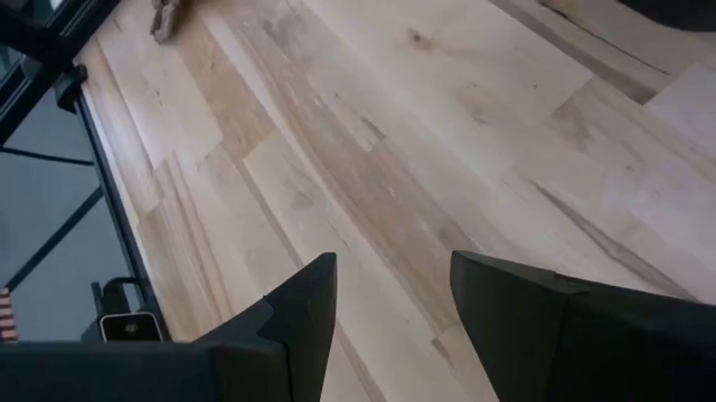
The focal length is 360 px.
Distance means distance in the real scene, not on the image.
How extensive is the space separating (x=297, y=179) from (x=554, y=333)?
243 mm

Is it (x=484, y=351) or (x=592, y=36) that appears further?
(x=592, y=36)

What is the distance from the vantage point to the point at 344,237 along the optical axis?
10.18 inches

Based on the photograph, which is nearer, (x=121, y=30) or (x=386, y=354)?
(x=386, y=354)

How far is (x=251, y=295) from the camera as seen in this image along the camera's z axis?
11.07 inches

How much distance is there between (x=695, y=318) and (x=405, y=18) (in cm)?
28.0

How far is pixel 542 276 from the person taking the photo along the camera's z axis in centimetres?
7.3

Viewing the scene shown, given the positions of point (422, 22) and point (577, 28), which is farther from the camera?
point (422, 22)

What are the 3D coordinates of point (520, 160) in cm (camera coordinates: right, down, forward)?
(9.9, -2.7, 22.0)

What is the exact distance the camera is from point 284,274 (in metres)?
0.273

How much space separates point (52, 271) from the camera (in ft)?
5.576

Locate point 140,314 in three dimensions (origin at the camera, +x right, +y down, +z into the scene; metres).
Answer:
(-0.181, 0.091, 0.296)

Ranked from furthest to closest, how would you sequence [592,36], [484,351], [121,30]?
1. [121,30]
2. [592,36]
3. [484,351]

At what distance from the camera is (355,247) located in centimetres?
25.3

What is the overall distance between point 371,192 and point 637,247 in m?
0.156

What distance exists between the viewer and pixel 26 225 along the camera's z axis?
190.0 centimetres

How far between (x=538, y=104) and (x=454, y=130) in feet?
0.172

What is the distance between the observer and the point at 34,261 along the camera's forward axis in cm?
179.1

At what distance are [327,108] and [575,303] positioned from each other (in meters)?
0.258

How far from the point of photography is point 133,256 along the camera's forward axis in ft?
1.145

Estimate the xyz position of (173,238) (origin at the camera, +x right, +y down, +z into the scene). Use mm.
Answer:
(-171, 32, 331)

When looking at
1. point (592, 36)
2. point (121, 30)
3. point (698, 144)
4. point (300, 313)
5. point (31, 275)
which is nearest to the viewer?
point (300, 313)

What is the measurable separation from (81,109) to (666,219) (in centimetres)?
59.1
